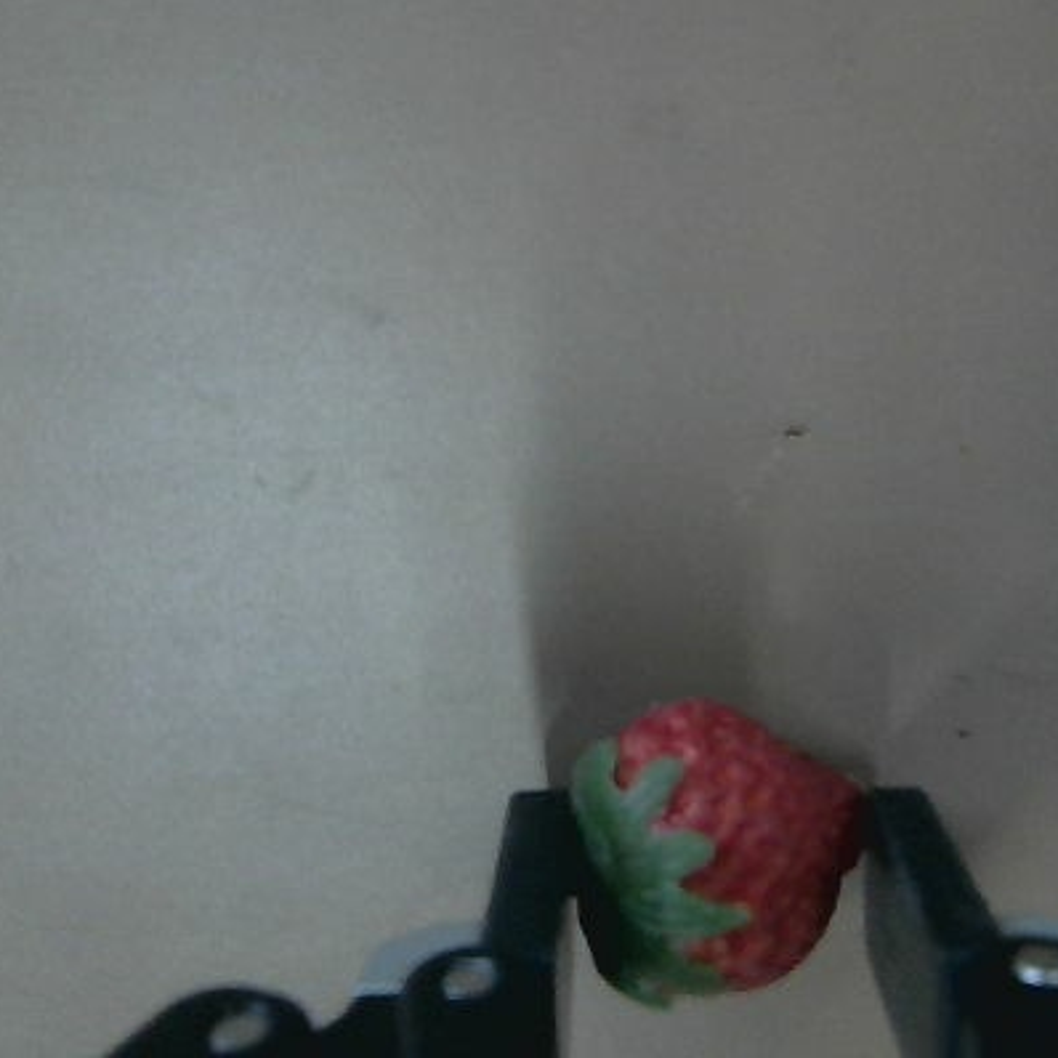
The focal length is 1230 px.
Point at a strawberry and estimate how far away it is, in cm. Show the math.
Location: (735, 828)
Opposite edges: (694, 701), (755, 987)
Size in pixels = sqrt((755 - 694)**2 + (987 - 701)**2) = 292 px
True size ~ 3.2 cm
Depth = focal length * true size / size in pixels = 1230 * 3.2 / 292 = 13.5 cm
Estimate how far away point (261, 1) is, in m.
0.138
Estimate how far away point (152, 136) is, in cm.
14.2
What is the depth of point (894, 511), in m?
0.148
